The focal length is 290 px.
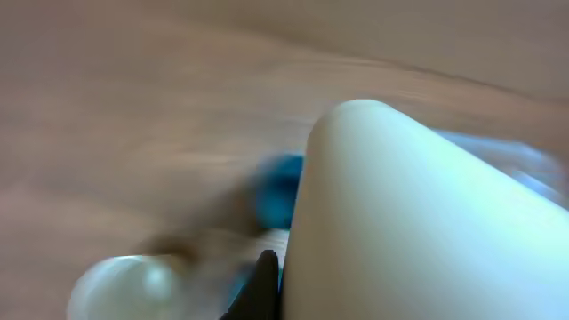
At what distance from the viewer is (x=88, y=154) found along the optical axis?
47.3cm

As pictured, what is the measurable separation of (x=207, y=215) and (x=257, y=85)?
0.821 feet

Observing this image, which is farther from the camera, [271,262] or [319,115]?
[319,115]

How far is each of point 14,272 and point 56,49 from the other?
373 millimetres

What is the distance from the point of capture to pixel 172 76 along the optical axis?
0.523m

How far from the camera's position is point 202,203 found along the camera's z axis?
47.7cm

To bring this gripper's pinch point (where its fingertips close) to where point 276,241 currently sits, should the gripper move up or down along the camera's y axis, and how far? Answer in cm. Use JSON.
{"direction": "down", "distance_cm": 9.9}

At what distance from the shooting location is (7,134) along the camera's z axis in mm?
464

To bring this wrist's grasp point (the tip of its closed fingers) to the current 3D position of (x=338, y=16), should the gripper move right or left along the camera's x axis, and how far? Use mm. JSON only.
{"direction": "right", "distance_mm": 91}

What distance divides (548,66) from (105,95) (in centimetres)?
80.3

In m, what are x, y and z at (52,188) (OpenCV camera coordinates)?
(-0.372, 0.043, 0.454)

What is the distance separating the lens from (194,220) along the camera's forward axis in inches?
18.46

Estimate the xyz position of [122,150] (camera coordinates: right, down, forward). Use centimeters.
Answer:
(-27.4, -1.7, 48.1)

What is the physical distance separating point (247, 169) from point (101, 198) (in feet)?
0.778

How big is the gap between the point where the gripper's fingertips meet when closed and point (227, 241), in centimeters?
39.6

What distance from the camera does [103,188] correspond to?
0.463 m

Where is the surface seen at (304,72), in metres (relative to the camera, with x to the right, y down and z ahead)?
(0.036, -0.171, 0.557)

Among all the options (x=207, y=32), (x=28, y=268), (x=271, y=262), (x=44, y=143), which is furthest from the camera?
(x=207, y=32)

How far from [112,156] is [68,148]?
72mm

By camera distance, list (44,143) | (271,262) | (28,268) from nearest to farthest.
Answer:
(271,262) → (28,268) → (44,143)

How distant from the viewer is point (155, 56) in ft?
1.732

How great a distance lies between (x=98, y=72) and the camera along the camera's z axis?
50.7 cm

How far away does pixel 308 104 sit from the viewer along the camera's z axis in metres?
0.541

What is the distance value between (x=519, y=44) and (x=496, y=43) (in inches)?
1.43

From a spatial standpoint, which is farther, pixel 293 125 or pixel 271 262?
pixel 293 125

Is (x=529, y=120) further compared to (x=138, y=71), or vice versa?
(x=529, y=120)

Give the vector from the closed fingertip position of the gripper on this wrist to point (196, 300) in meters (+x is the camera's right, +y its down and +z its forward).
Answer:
(-0.136, 0.180, 0.347)
